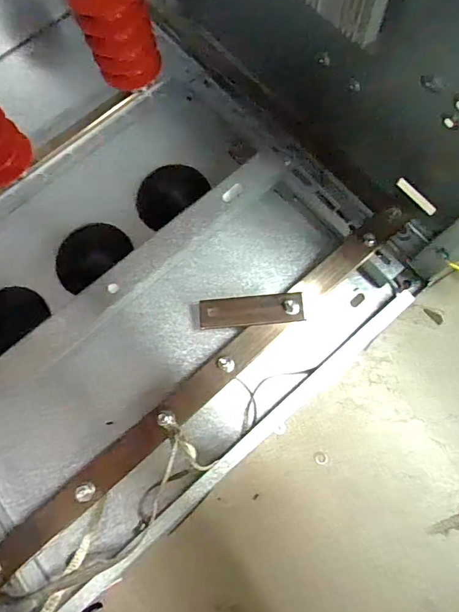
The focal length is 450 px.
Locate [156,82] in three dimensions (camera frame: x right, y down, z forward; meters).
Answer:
(-0.108, -0.330, 0.637)

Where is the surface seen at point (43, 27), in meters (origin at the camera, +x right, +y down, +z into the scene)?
(-0.311, -0.466, 0.721)

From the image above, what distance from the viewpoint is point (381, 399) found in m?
0.611

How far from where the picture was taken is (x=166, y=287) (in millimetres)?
646

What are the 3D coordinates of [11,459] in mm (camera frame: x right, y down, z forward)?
(-283, 197, 615)

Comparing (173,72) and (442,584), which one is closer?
(442,584)

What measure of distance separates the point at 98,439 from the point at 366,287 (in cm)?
42.1

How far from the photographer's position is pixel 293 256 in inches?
25.67

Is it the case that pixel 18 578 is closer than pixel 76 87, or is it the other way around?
pixel 18 578

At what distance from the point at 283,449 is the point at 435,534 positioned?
217mm

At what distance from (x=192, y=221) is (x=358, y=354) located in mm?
293

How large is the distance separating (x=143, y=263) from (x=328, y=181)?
285mm

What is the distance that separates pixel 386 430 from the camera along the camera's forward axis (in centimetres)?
61.0

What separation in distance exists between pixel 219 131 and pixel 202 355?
354 mm

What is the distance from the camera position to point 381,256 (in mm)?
599

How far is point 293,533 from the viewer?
60.2 centimetres

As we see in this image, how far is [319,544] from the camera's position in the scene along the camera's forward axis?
1.972ft

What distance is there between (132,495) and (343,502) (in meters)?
0.274

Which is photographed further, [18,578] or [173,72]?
[173,72]

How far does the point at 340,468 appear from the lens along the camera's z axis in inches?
23.92

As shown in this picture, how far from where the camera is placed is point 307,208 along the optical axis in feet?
2.117
